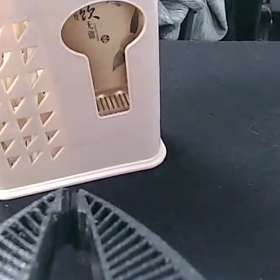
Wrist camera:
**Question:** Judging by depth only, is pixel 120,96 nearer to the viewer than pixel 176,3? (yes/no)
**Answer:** yes

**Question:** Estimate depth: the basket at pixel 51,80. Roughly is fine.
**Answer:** 23 cm

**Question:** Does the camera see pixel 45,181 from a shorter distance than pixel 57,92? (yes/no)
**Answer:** no

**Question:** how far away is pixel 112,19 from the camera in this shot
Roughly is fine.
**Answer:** 23 cm

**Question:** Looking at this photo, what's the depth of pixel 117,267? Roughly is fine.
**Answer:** 9 cm

